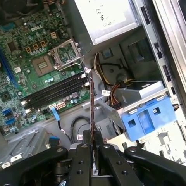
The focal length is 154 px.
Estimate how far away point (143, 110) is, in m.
0.233
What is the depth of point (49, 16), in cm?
35.5
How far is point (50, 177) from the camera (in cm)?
10.5
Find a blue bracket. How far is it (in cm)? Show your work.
Pixel: (147, 120)
Opposite edges: (125, 128), (172, 106)
Apparent span = √((172 - 125)² + (128 - 106)²) = 52 px
Actual span ≈ 8.2 cm
Depth = focal length × actual span / apparent span = 154 × 8.2 / 52 = 24.3 cm
